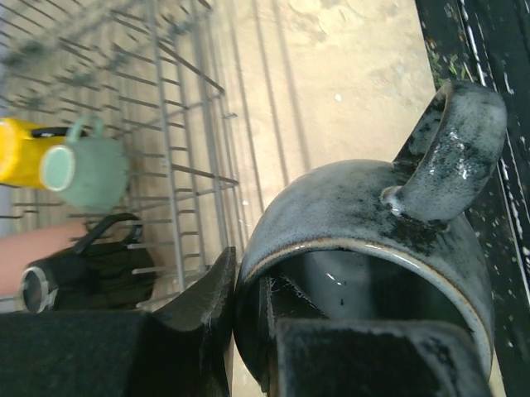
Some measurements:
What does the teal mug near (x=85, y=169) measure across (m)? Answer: Somewhere near 0.085 m.
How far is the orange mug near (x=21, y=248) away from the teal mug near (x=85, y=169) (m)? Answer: Approximately 0.129 m.
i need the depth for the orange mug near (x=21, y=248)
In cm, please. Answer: Maybe 36.8 cm.
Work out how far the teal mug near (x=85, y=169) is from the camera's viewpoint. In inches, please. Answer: Estimated at 13.5 in.
